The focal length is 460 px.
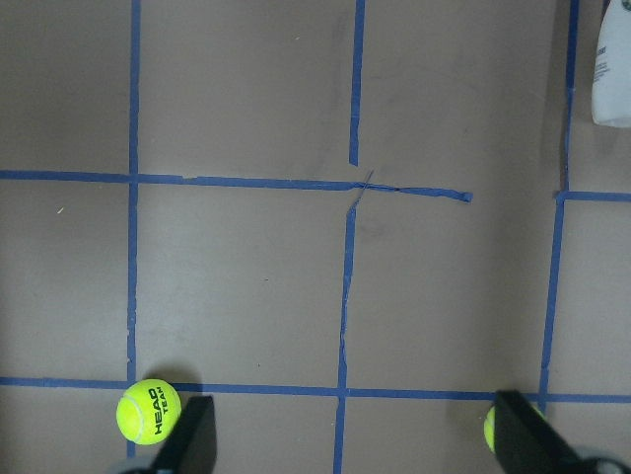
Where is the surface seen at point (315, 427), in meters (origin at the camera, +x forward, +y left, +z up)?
(0.534, 0.002, -0.219)

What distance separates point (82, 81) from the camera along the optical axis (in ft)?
1.64

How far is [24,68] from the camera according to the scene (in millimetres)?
497

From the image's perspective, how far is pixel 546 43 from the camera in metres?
0.51

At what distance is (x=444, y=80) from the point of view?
0.51 metres

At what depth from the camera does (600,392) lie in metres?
0.54

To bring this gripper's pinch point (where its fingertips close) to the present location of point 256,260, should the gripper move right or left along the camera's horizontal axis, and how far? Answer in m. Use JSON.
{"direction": "left", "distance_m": 0.080}

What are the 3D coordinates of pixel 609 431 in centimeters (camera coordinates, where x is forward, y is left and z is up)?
(53.9, -34.7, -22.8)

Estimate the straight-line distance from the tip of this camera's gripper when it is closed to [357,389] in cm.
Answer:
39.0

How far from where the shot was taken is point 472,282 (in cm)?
52.3

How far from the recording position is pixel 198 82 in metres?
0.50

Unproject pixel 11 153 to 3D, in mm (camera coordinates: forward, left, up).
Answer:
(504, 337, 94)

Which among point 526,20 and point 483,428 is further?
point 483,428

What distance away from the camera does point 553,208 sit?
20.40 inches

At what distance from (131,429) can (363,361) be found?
256 millimetres

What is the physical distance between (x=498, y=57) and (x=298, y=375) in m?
0.42

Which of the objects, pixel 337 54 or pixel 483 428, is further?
pixel 483 428

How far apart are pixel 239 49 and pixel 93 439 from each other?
47.5cm

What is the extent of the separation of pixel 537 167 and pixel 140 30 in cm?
46.4

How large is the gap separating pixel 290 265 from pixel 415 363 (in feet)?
0.61

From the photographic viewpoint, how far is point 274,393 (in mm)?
530

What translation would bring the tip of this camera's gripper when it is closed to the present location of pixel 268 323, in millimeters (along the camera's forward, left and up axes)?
(363, 67, -39)

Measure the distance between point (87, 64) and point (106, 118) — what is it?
0.06 metres

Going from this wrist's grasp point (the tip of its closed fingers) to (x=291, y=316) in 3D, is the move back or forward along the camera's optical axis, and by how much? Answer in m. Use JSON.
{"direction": "forward", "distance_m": 0.363}
